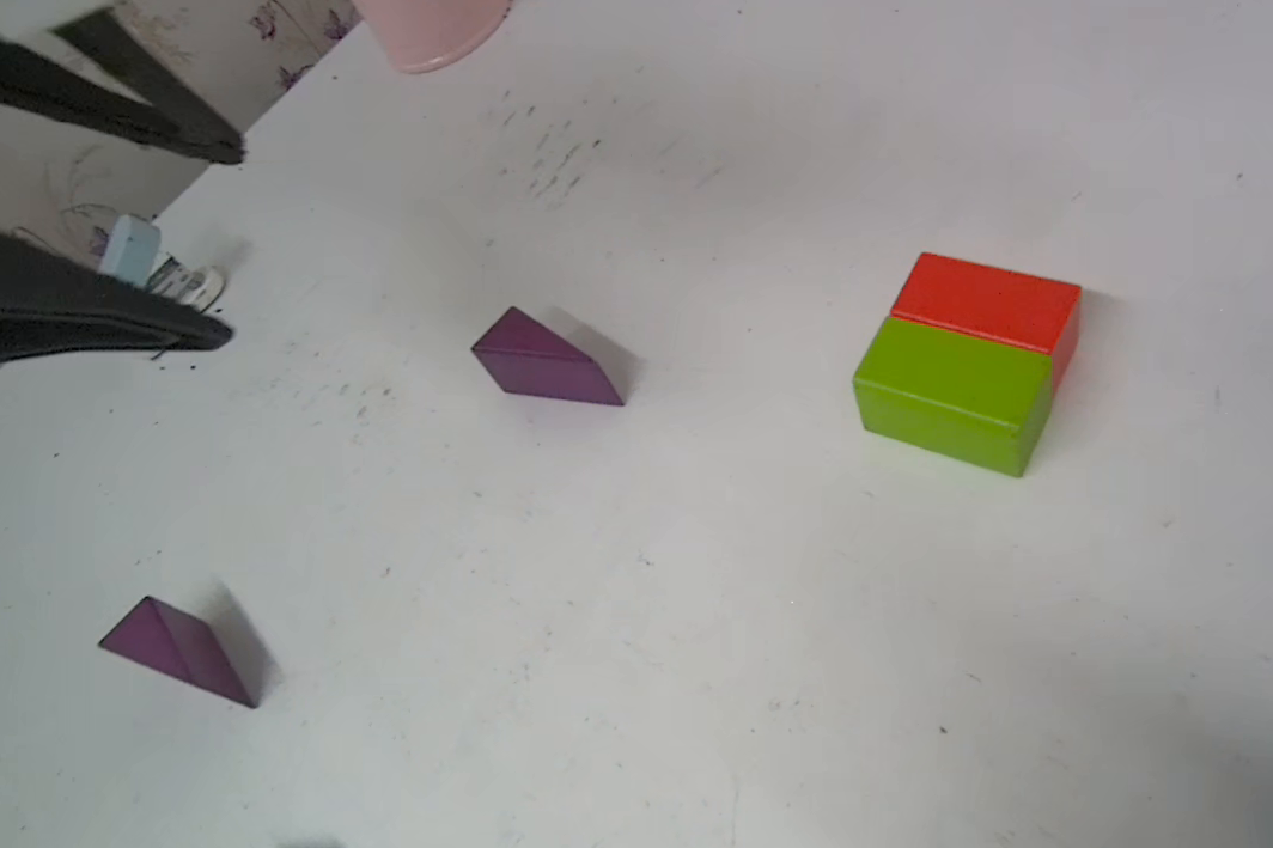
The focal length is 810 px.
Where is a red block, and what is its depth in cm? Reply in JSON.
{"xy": [980, 302], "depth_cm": 28.0}
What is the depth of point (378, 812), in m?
0.29
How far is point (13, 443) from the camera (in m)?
0.46
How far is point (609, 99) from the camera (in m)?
0.45
